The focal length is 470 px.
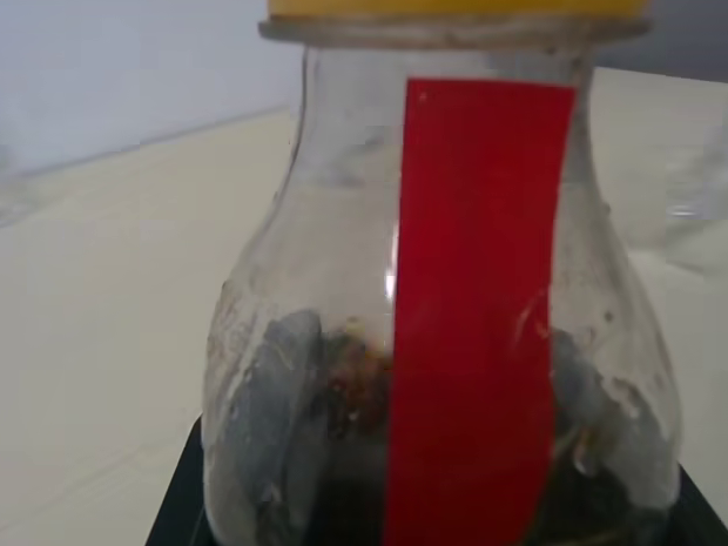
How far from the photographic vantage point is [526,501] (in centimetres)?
8.3

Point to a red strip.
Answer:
(478, 322)

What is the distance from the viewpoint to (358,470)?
70mm

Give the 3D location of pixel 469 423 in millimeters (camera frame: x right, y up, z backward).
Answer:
(17, -25, -76)

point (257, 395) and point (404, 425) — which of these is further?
point (257, 395)

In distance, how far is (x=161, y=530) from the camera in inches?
2.37

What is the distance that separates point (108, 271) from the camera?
29.9 cm

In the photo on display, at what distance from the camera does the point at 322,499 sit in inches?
2.53

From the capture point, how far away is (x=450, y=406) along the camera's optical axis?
0.096 m

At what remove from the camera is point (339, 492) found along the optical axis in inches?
2.57

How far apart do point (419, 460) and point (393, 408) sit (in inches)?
0.42

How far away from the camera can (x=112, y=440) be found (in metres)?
0.184

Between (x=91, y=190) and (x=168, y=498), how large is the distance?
0.438 meters

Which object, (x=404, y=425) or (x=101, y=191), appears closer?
(x=404, y=425)

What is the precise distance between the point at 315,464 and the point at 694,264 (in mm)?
262

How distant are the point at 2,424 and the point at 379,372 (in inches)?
6.76

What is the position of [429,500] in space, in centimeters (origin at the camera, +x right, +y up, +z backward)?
(1.0, -3.5, -7.0)

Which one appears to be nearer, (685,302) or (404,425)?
(404,425)
